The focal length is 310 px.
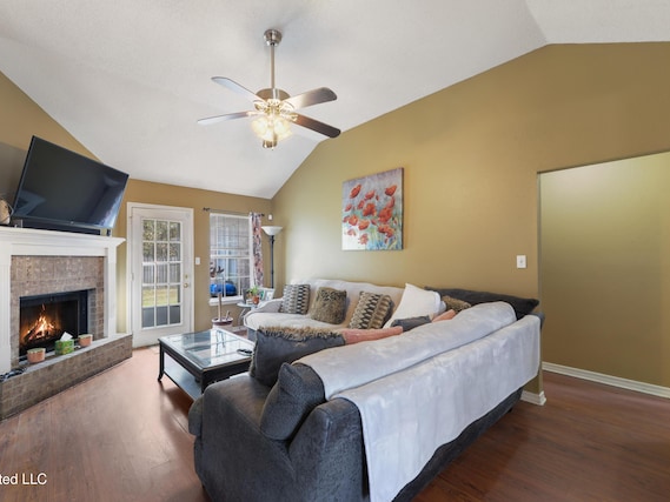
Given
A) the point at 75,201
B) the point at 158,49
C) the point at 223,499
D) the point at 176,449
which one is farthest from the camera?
the point at 75,201

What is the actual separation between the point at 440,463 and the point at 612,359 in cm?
252

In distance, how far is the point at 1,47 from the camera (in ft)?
7.76

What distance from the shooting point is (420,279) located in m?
3.48

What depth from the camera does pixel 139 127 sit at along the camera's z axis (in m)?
3.48

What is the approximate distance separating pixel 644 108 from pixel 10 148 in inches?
197

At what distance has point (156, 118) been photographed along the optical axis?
3.44 meters

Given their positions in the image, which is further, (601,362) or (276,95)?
(601,362)

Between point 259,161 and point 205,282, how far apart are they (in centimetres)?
207

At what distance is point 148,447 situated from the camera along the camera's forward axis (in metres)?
1.98

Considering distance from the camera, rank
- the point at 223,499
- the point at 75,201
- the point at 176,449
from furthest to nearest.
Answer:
the point at 75,201 > the point at 176,449 > the point at 223,499

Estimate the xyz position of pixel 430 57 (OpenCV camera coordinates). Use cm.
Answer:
(81, -168, 273)

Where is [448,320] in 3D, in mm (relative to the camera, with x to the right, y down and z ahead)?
(709, 441, 2010)

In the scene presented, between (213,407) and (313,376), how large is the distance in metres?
0.69

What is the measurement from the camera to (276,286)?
18.2 feet

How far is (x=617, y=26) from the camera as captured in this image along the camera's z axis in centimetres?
217

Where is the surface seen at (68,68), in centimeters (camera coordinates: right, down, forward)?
(-238, -162, 265)

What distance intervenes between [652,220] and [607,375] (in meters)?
1.50

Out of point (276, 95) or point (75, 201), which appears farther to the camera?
point (75, 201)

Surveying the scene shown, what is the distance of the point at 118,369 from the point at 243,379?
266cm

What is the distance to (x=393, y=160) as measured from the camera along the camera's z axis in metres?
3.72

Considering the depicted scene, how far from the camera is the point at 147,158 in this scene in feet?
12.8

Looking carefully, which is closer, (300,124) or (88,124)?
(300,124)
